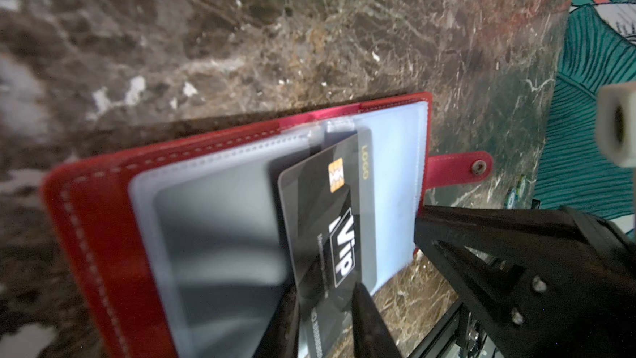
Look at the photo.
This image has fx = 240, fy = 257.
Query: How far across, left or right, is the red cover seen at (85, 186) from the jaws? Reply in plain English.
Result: Taken left-right from the claw, the red cover seen at (85, 186) is located 5.2 cm to the left.
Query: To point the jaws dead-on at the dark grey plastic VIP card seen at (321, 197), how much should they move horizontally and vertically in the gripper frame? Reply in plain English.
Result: You point straight at the dark grey plastic VIP card seen at (321, 197) after moving 0.0 cm to the right and 3.6 cm up.
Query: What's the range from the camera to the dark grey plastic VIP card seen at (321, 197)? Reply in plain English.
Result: The depth of the dark grey plastic VIP card seen at (321, 197) is 8.8 cm.
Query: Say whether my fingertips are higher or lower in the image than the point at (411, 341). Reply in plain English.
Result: The fingertips are higher in the image.
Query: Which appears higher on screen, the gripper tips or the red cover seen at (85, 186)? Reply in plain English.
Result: The red cover seen at (85, 186) is higher in the frame.
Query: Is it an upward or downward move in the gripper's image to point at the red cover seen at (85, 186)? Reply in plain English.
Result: Seen from the hand camera, aiming at the red cover seen at (85, 186) calls for a shift up.
